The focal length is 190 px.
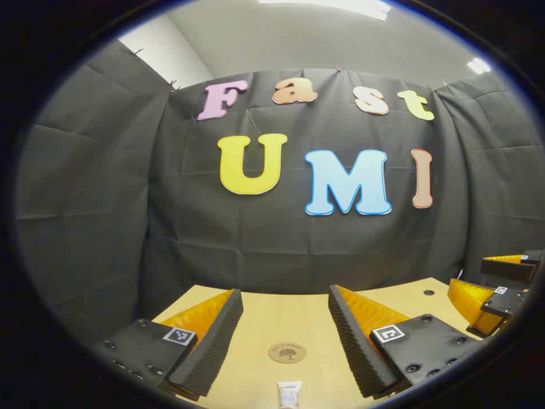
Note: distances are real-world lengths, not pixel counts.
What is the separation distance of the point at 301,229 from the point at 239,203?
1.047 ft

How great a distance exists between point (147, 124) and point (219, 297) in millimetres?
1240

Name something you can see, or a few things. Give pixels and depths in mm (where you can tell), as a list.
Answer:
- toothpaste [289,394]
- desktop [272,318]: 507 mm
- coaster [287,353]

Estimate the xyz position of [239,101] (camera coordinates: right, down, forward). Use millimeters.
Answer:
(-205, -680, 898)

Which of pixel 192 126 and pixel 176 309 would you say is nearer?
pixel 176 309

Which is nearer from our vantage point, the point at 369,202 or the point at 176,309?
the point at 176,309

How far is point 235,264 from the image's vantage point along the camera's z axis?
2.733 ft

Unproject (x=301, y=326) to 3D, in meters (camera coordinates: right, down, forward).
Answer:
(0.083, 0.433, 0.442)

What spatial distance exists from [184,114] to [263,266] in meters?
1.103

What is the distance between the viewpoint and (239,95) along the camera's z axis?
903 millimetres

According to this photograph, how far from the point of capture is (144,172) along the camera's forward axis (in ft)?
2.921

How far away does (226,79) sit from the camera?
36.06 inches

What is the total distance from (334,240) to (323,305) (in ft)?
1.112

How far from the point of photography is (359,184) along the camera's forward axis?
2.531ft

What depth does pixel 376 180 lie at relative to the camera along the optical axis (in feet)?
2.498

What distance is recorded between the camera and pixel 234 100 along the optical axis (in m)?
0.897

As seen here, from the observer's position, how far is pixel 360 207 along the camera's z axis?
0.763m
